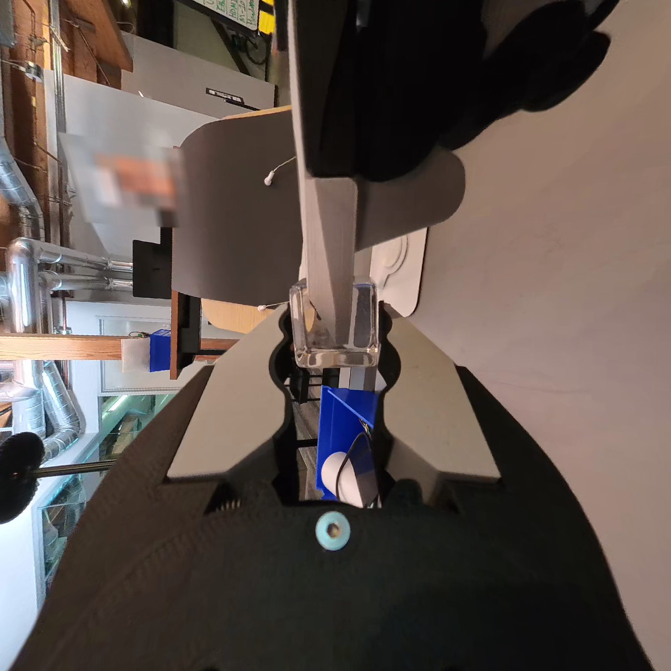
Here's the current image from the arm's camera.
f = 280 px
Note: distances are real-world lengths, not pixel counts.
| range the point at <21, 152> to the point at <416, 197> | 16.0 feet |
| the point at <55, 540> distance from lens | 10.5 feet |
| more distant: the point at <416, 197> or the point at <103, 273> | the point at <103, 273> |
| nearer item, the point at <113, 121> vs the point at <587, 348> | the point at <587, 348> |
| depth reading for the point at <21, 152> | 9.9 feet |
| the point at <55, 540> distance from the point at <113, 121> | 16.7 feet |
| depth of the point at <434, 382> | 0.3 feet |
